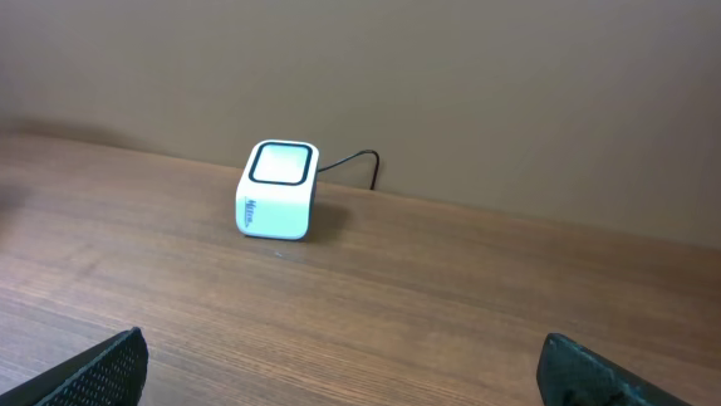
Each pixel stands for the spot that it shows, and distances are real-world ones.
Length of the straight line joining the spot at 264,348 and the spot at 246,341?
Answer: 0.7 inches
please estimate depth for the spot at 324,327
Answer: 14.4 inches
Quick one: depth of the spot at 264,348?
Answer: 13.3 inches
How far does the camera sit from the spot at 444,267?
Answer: 18.5 inches
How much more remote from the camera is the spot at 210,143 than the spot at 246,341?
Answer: 13.8 inches
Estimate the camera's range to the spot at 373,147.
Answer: 24.6 inches
